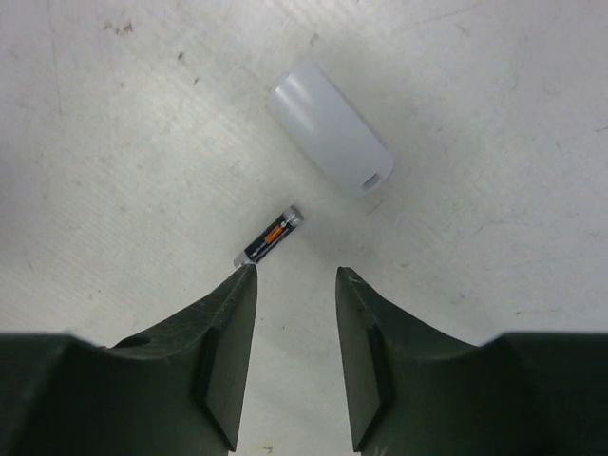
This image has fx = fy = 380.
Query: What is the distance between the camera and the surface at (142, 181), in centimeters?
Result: It's 18.1 centimeters away.
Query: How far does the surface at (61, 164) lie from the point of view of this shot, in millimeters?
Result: Roughly 179 millimeters.
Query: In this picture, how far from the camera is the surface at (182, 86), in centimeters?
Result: About 16.2 centimeters.
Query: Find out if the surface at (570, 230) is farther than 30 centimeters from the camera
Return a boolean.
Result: false
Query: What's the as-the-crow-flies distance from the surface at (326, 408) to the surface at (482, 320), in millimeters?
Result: Approximately 111 millimeters.
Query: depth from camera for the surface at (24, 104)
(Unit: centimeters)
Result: Around 16.8 centimeters.
